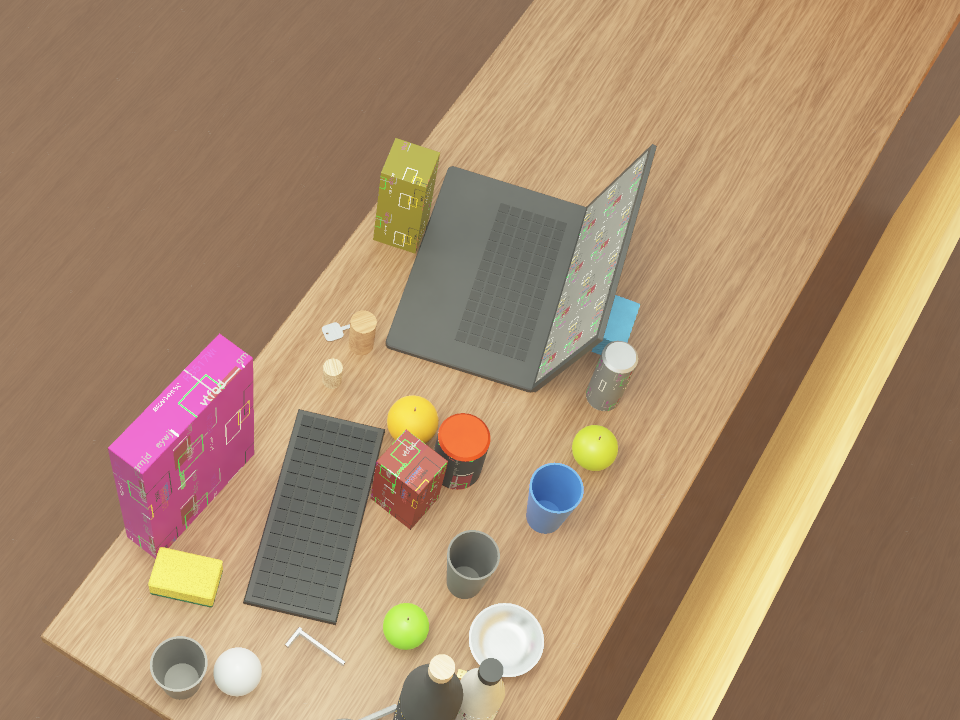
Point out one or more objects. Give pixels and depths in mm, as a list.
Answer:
- keyboard [315,517]: 2147 mm
- bottle [431,692]: 1820 mm

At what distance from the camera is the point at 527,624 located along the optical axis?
2114mm

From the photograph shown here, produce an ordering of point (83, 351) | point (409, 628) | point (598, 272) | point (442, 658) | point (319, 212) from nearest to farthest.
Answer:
point (442, 658) → point (409, 628) → point (598, 272) → point (83, 351) → point (319, 212)

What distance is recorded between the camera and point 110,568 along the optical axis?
2.090 meters

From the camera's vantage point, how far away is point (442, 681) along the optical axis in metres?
1.776

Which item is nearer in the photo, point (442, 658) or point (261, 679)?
point (442, 658)

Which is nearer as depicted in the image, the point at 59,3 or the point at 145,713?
the point at 145,713

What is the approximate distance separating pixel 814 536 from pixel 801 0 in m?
1.064

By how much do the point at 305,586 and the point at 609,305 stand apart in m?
0.573

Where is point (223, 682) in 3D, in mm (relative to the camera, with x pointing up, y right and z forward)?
(-420, -334, 1987)

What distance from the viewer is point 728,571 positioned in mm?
2256

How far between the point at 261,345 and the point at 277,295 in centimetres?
12.3

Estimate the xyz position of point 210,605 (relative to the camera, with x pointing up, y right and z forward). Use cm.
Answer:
(-33.4, -36.6, 207.4)

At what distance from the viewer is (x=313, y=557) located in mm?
2119

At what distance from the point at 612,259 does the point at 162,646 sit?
2.704 feet

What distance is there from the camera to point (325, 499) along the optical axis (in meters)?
2.158

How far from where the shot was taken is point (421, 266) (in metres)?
2.362

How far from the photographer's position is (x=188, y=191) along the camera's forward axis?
3.274 meters
